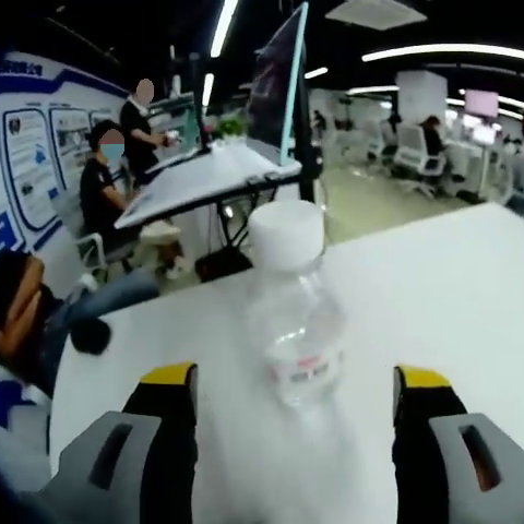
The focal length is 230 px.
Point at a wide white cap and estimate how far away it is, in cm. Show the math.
Position in the image: (287, 235)
Edges: (250, 235), (323, 235)
Span in the image = 323 - 250 = 73 px
Physical span ~ 3.0 cm
Depth = focal length * physical span / span in the image = 230 * 3.0 / 73 = 9.5 cm
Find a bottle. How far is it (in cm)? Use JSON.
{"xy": [295, 313], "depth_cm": 11.1}
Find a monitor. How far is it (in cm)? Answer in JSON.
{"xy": [275, 79], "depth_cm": 25.9}
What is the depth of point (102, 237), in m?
1.04
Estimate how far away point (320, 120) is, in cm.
384.2
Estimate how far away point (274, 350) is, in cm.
12.2
